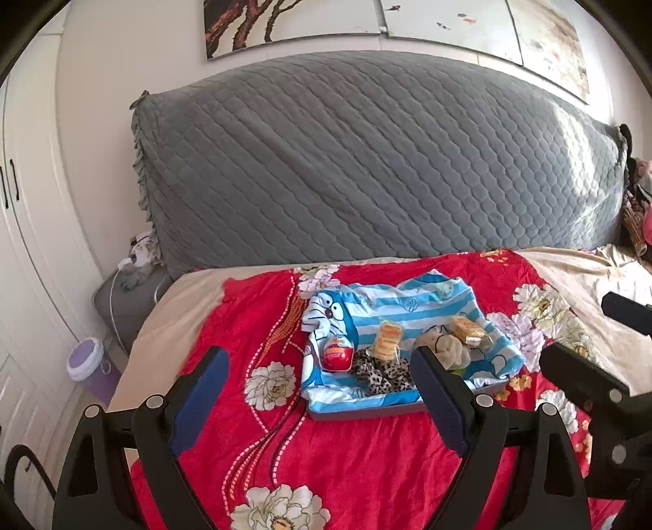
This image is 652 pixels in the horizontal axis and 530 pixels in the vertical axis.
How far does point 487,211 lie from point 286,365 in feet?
2.20

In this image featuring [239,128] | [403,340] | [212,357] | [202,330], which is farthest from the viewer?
[239,128]

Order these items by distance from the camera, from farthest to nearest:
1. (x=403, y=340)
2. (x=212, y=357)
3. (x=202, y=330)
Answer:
(x=202, y=330)
(x=403, y=340)
(x=212, y=357)

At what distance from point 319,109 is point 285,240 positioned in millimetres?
361

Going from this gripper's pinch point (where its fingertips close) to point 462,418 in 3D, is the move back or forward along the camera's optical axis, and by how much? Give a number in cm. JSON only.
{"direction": "back", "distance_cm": 6.7}

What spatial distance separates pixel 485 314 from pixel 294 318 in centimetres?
37.8

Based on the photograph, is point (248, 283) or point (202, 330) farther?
point (248, 283)

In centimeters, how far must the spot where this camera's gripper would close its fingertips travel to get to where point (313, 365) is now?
24.6

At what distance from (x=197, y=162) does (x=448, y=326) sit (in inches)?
27.60

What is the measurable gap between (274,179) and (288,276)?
0.822ft

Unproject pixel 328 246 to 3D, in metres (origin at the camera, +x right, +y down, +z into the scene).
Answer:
(0.018, -0.089, 0.669)

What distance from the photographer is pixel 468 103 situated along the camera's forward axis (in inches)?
18.57

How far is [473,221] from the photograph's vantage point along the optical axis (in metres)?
0.62

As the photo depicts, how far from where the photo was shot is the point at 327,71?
18.86 inches

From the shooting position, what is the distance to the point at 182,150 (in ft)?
1.81

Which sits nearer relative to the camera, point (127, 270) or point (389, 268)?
point (389, 268)

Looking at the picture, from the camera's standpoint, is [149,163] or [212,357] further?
[149,163]

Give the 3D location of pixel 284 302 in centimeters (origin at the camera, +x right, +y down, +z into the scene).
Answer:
(-7.7, 4.8, 51.8)

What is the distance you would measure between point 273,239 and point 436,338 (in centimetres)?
48.6

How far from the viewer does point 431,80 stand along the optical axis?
1.512 feet

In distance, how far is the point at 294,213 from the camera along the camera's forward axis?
0.63 metres

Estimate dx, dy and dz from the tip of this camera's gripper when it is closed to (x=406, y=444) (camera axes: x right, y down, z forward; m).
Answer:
(0.111, 0.181, 0.135)

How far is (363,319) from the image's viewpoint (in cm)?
47.0

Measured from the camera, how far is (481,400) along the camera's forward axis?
0.222 feet

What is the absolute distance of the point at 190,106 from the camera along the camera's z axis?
0.51m

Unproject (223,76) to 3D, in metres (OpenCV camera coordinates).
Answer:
(-0.286, -0.589, 0.513)

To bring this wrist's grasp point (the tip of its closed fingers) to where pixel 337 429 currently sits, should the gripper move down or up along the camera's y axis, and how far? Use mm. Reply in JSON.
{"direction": "down", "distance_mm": 173}
